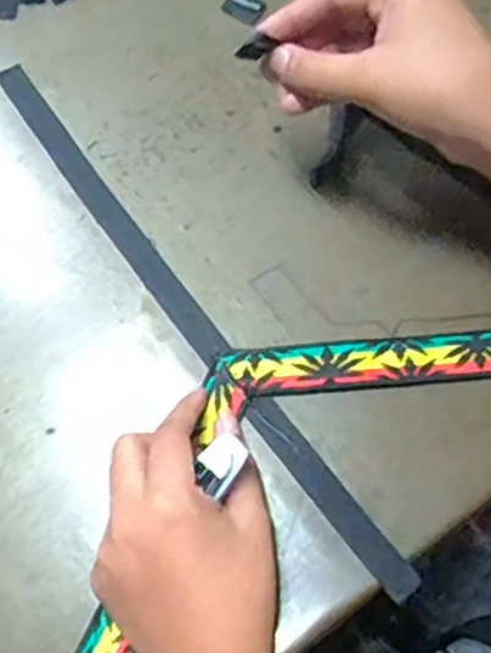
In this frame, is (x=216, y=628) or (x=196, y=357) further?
(x=196, y=357)

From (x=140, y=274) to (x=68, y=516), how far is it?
0.13 metres

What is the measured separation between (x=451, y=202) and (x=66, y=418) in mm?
243

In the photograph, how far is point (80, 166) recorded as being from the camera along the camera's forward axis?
0.44 m

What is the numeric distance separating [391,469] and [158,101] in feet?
0.85

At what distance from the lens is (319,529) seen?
368 mm

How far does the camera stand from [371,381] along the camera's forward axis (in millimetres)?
389

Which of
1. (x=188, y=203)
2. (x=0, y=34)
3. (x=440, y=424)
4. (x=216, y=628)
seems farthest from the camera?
(x=0, y=34)

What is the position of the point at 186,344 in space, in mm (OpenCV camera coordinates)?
(-31, 10, 405)

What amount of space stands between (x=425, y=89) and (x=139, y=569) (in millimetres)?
233

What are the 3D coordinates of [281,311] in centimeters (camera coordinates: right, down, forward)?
(2.0, -0.8, 41.1)

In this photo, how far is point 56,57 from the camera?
1.553ft

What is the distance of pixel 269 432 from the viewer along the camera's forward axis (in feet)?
1.26

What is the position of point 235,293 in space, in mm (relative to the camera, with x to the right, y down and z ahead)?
(-5, -18, 415)

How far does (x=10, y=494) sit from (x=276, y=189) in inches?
8.63

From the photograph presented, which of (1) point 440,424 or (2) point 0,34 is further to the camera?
(2) point 0,34

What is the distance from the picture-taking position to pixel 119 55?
0.48 meters

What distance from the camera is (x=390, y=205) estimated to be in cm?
43.0

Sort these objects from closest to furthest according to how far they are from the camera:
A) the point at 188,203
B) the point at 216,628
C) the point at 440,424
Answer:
1. the point at 216,628
2. the point at 440,424
3. the point at 188,203

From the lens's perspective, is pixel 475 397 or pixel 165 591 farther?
pixel 475 397

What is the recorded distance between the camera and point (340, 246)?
0.42m

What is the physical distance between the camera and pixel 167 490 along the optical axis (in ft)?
1.04

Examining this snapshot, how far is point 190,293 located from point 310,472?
0.384 feet
